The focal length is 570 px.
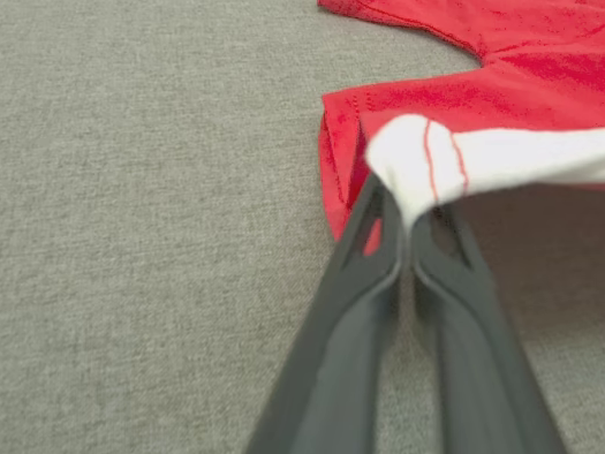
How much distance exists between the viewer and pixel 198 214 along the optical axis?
193 millimetres

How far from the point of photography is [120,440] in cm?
15.0

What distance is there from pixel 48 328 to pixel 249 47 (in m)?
0.15

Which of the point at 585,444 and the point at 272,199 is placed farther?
the point at 272,199

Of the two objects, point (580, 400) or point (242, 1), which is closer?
point (580, 400)

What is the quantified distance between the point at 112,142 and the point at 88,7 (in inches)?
4.47

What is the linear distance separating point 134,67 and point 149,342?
13.3 centimetres

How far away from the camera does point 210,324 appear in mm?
169

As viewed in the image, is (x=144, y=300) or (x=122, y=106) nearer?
(x=144, y=300)

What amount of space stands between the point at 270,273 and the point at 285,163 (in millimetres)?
49

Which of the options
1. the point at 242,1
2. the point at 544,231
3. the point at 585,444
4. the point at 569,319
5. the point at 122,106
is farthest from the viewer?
the point at 242,1

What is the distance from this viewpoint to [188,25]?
274mm

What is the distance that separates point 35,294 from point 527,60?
0.682 feet

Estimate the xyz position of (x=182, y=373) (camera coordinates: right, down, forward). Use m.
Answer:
(-0.031, 0.038, 0.160)

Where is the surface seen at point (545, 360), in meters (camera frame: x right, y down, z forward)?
(0.071, 0.039, 0.162)

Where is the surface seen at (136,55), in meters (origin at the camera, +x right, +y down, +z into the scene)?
(-0.073, -0.076, 0.254)

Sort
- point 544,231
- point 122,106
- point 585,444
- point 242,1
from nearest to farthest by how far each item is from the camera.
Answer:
point 585,444, point 544,231, point 122,106, point 242,1

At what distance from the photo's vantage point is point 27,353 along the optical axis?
16.4cm

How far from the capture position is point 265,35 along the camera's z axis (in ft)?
0.89

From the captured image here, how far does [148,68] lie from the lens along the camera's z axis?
248 mm

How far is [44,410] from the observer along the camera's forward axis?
0.508 feet

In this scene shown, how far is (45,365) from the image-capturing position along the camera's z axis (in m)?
0.16

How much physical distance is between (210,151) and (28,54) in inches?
4.13
